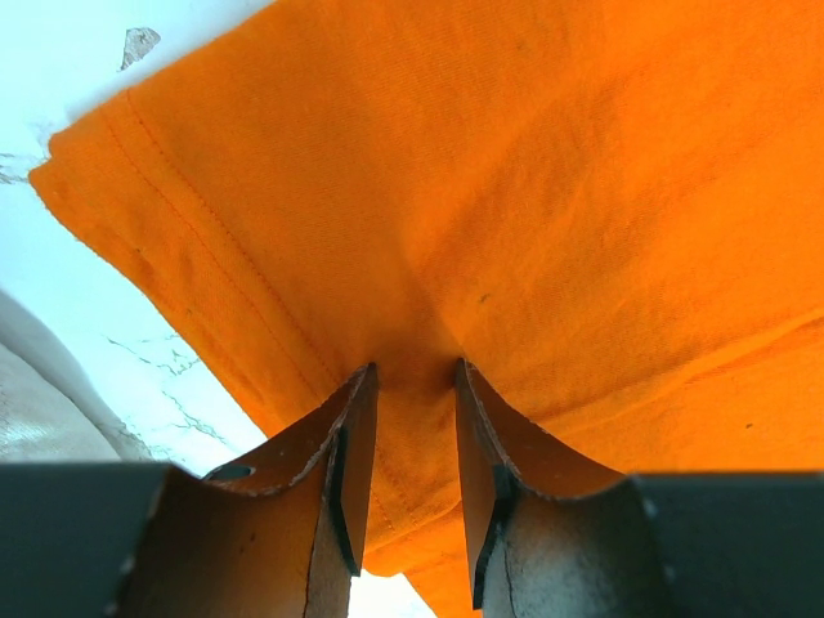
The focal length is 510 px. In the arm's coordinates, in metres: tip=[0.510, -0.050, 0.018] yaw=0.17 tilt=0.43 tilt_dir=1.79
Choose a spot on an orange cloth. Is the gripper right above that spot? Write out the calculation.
Orange cloth: at (564, 193)
Where the gripper would land: (413, 373)
Offset right in the image ≈ 0.038 m
Offset up in the image ≈ 0.053 m
Image right, in the arm's axes = (cos(yaw), sin(yaw)) = (cos(0.17), sin(0.17)) = (0.986, 0.169)
Image up, in the arm's axes = (-sin(yaw), cos(yaw)) = (-0.169, 0.986)
Move = offset right × image right + offset up × image up = 0.038 × (0.986, 0.169) + 0.053 × (-0.169, 0.986) = (0.029, 0.059) m
New position = tip + move = (0.510, -0.050) + (0.029, 0.059) = (0.539, 0.009) m
Length of the move = √(0.029² + 0.059²) = 0.066 m
Lined up (within 0.02 m)? 0.066 ≥ 0.02, so no
